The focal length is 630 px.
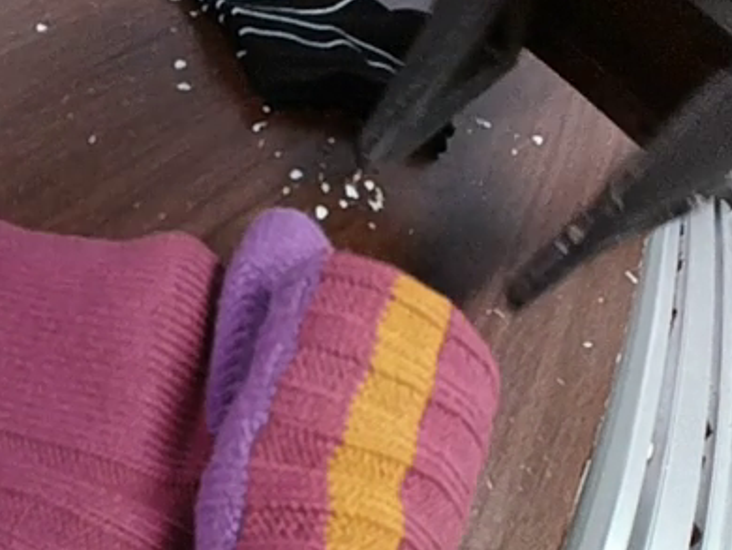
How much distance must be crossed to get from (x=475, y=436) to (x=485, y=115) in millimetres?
171

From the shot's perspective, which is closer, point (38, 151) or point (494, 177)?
point (38, 151)

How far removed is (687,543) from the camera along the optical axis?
17.8 centimetres

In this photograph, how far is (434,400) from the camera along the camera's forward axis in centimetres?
9.5

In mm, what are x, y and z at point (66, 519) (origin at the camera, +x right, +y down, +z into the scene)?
(-42, 34, 78)

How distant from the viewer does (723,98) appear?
0.115 metres

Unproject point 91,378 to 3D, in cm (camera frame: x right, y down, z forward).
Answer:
(-4.4, 1.6, 9.3)

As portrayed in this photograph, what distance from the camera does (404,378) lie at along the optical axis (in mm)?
93

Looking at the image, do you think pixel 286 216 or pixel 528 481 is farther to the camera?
pixel 528 481

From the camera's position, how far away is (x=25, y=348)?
0.092 meters

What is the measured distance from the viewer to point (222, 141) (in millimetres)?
161

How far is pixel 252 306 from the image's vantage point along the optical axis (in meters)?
0.106

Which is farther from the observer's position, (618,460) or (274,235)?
(618,460)

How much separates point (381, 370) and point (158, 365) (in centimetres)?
3.7

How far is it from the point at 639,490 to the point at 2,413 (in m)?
0.177

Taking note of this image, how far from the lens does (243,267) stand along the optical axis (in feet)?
0.363

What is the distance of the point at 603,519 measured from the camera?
0.164 meters

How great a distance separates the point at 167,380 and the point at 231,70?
11.3cm

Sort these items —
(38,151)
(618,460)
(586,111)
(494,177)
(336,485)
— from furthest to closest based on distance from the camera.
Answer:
(586,111)
(494,177)
(618,460)
(38,151)
(336,485)

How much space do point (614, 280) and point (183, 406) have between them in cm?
18.4

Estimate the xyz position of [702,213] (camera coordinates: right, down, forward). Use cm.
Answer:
(19.8, -4.0, 33.7)

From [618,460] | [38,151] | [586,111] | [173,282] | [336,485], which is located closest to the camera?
[336,485]

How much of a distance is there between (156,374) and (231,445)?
0.023 metres
